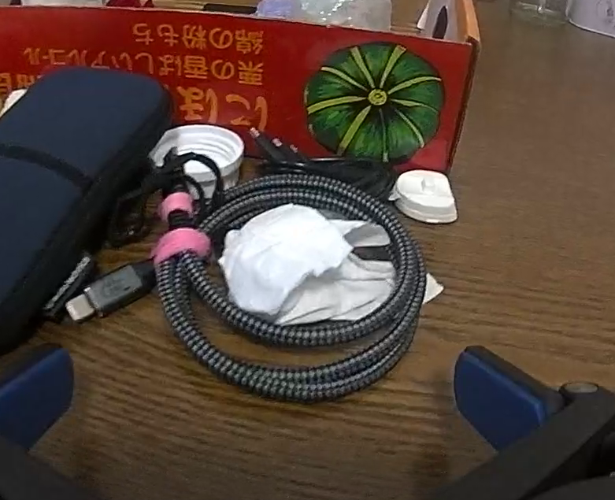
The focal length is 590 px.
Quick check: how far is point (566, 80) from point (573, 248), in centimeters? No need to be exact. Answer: 21
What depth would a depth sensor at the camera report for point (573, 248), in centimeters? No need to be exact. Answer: 24
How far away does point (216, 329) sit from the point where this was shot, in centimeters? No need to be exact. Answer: 19
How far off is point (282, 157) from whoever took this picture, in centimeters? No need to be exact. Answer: 24
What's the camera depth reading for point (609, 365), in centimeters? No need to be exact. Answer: 19
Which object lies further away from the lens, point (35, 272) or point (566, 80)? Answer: point (566, 80)
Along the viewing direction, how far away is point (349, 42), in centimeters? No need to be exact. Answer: 22
